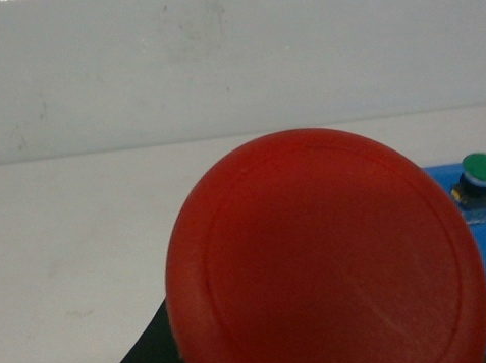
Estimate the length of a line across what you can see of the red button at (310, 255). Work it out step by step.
Physical span ≈ 5.1 cm
Endpoints: (167, 255), (480, 255)
Apparent span = 480 − 167 = 313 px
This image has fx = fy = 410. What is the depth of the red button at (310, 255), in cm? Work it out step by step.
Depth = focal length × physical span ÷ apparent span = 410 × 5.1 ÷ 313 = 6.7 cm
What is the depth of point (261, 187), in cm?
7.3
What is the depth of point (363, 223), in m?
0.07
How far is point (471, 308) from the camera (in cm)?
6.3
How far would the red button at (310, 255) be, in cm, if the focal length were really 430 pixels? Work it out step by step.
Depth = focal length × physical span ÷ apparent span = 430 × 5.1 ÷ 313 = 7.0 cm
